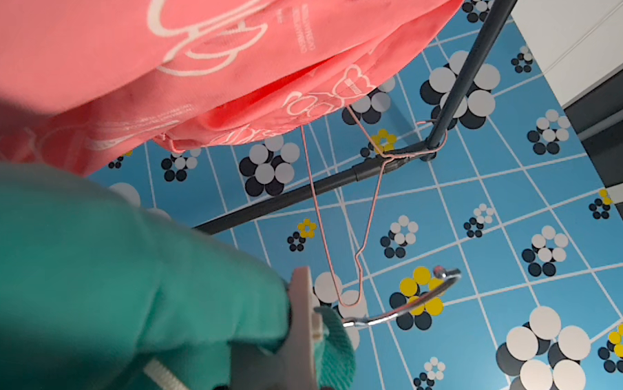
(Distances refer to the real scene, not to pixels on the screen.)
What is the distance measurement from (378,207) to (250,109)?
1.964ft

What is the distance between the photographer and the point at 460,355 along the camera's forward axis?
78.6cm

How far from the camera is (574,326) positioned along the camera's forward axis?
788 mm

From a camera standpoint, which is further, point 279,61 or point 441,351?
point 441,351

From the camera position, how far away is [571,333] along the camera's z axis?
0.786m

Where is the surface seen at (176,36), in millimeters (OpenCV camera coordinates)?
(-27, -30, 89)

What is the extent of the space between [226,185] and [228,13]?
2.516 ft

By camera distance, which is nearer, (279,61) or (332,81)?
(279,61)

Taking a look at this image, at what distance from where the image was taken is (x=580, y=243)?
80.7cm

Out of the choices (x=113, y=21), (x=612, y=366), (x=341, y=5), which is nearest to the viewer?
(x=113, y=21)

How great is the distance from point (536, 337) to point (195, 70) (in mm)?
782

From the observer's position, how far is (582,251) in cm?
80.4

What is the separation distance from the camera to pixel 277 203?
2.536 feet

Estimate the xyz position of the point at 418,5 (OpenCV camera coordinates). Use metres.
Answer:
(0.036, -0.062, 0.160)

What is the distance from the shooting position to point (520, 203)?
0.823 meters

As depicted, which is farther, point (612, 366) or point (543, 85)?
point (543, 85)

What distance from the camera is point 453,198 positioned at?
0.831 meters

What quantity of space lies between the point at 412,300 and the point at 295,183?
0.268 metres

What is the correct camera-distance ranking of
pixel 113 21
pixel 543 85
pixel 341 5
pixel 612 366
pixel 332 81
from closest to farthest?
pixel 113 21 → pixel 341 5 → pixel 332 81 → pixel 612 366 → pixel 543 85

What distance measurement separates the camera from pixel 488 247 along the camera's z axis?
32.03 inches

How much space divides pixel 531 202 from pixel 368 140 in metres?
0.284

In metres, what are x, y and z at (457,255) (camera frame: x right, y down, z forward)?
(0.239, 0.090, 0.813)

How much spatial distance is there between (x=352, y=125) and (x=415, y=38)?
0.581 m
